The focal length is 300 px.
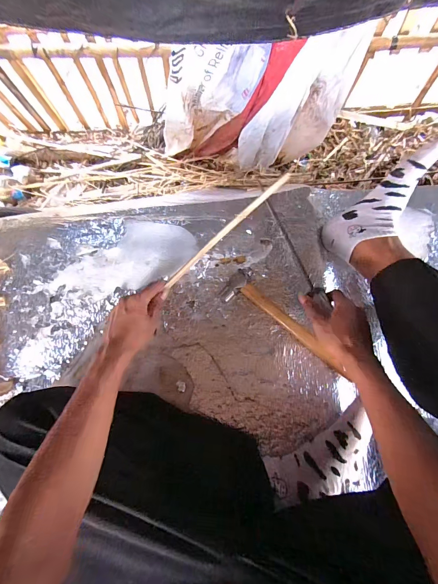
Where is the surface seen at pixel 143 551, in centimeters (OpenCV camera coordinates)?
(-9.0, 31.1, 35.9)

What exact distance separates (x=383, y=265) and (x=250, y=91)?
0.657 m

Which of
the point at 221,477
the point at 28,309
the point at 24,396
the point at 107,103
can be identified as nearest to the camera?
the point at 24,396

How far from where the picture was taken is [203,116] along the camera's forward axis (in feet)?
3.436

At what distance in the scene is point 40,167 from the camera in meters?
1.228

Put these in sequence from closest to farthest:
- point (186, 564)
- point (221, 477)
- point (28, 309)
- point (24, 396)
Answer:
point (186, 564) → point (24, 396) → point (221, 477) → point (28, 309)

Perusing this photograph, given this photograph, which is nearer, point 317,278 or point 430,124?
point 317,278

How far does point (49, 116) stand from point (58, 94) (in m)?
0.113

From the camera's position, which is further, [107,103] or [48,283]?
[107,103]

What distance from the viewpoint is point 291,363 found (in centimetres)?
51.6

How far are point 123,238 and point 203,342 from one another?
0.241 meters

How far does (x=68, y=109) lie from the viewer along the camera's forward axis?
1191 millimetres

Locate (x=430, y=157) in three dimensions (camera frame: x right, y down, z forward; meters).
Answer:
(0.335, -0.213, 0.474)

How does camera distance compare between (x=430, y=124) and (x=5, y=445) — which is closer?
(x=5, y=445)

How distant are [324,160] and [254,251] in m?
0.812

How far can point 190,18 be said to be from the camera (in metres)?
0.656

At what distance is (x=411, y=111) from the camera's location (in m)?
1.187

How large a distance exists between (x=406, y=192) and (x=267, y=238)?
23.5cm

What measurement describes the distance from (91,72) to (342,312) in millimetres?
1169

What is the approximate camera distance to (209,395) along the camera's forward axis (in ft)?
1.666

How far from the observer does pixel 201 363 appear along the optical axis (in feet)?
1.707

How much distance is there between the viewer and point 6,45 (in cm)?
90.6

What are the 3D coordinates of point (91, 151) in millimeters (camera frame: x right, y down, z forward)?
(-520, -570, 1218)
